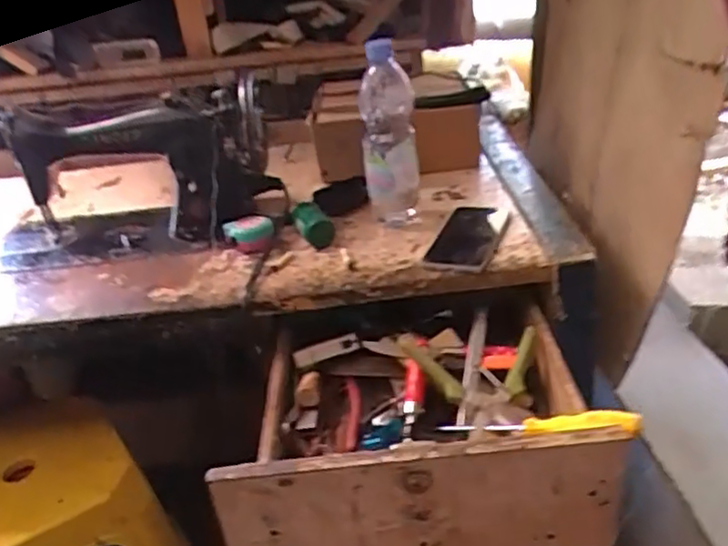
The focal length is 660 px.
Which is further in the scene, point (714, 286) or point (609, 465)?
point (714, 286)

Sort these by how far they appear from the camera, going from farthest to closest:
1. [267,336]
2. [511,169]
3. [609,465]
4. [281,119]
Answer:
[281,119] > [511,169] > [267,336] > [609,465]

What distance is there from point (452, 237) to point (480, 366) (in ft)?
0.551

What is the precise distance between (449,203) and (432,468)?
447 mm

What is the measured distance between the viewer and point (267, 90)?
1.184 m

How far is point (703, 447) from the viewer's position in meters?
1.081

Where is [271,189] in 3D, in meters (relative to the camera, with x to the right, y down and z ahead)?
(-0.130, -0.118, 0.931)

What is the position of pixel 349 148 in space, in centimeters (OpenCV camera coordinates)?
(-1.9, -17.0, 90.2)

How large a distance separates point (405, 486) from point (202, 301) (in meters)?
0.324

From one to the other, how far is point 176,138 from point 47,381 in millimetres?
572

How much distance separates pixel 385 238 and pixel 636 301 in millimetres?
307

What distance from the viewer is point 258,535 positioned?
0.584 m

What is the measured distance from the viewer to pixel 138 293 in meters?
0.775

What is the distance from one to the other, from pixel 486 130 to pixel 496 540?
0.752m

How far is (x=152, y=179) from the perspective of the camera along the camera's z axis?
1.095 metres

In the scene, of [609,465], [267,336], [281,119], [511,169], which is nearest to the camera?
[609,465]

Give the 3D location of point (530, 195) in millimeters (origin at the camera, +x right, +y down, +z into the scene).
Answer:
(226, -105, 884)

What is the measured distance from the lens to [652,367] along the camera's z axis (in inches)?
43.04

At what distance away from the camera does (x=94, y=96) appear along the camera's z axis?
1139 millimetres

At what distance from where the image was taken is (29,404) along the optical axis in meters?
1.167

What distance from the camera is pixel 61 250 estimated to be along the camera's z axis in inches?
35.40

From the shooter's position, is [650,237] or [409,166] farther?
[409,166]

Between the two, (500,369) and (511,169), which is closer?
(500,369)
